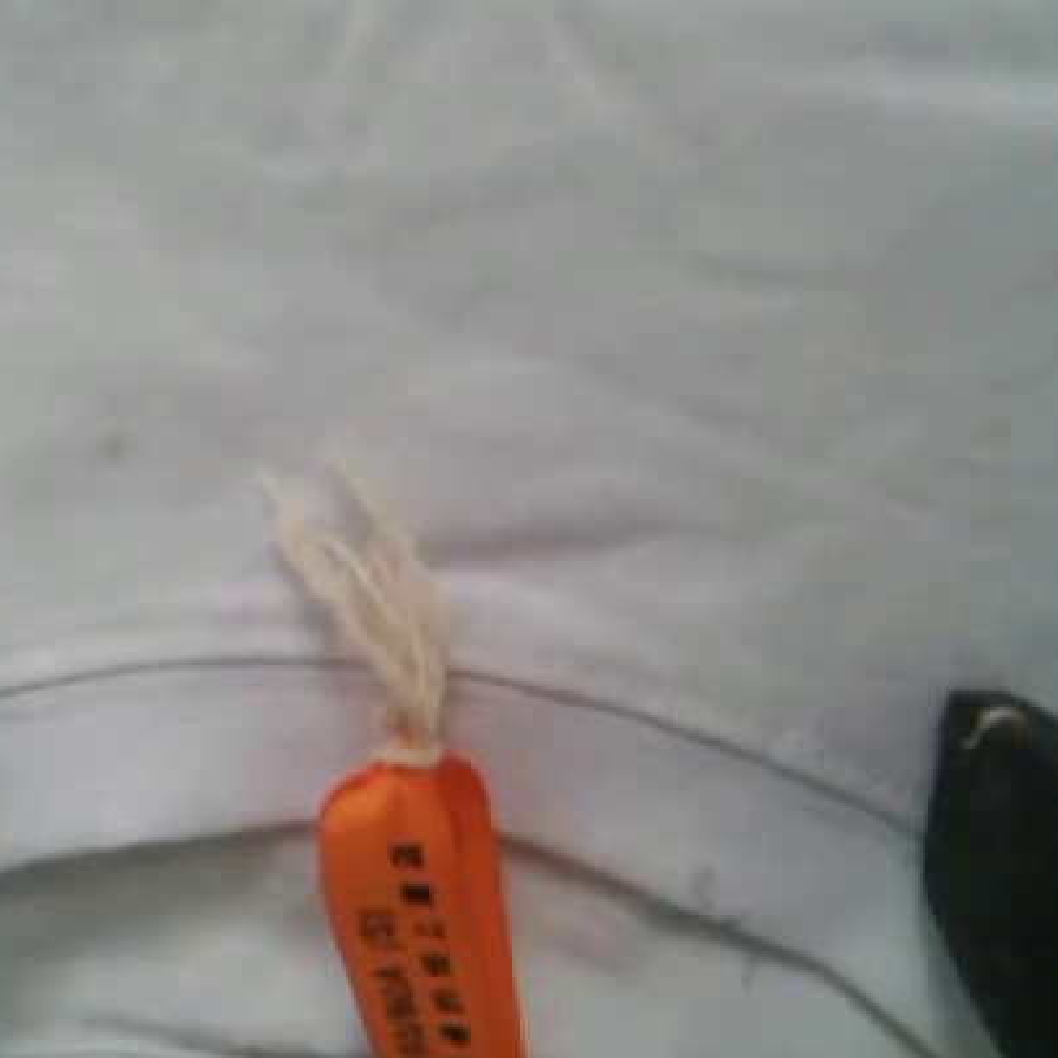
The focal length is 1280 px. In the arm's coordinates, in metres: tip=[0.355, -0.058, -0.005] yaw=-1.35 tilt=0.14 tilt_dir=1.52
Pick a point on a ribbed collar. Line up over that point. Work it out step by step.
Ribbed collar: at (120, 747)
Where the gripper would land: (442, 782)
Gap right in the image ≈ -0.035 m
Gap up in the image ≈ -0.007 m (as if seen from straight overhead; perspective puts the point's pixel above the landing spot)
Image right, in the arm's axes = (cos(yaw), sin(yaw)) = (cos(-1.35), sin(-1.35)) = (0.219, -0.976)
Image up, in the arm's axes = (-sin(yaw), cos(yaw)) = (0.976, 0.219)
Move = gap right × image right + gap up × image up = -0.035 × (0.219, -0.976) + (-0.007) × (0.976, 0.219) = (-0.014, 0.033) m
Target = tip + move = (0.355, -0.058) + (-0.014, 0.033) = (0.341, -0.025) m
Length of the move = √((-0.014)² + 0.033²) = 0.036 m
Lined up already (within 0.02 m)? 0.036 ≥ 0.02, so no
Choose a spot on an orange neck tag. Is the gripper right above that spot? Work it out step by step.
Orange neck tag: at (425, 937)
Where the gripper would land: (442, 782)
Gap right in the image ≈ 0.000 m
Gap up in the image ≈ -0.015 m
Image right, in the arm's axes = (cos(yaw), sin(yaw)) = (cos(-1.35), sin(-1.35)) = (0.219, -0.976)
Image up, in the arm's axes = (-sin(yaw), cos(yaw)) = (0.976, 0.219)
Move = gap right × image right + gap up × image up = 0.000 × (0.219, -0.976) + (-0.015) × (0.976, 0.219) = (-0.015, -0.003) m
Target = tip + move = (0.355, -0.058) + (-0.015, -0.003) = (0.340, -0.061) m
Length of the move = √((-0.015)² + (-0.003)²) = 0.015 m
Lined up (within 0.02 m)? 0.015 < 0.02, so yes
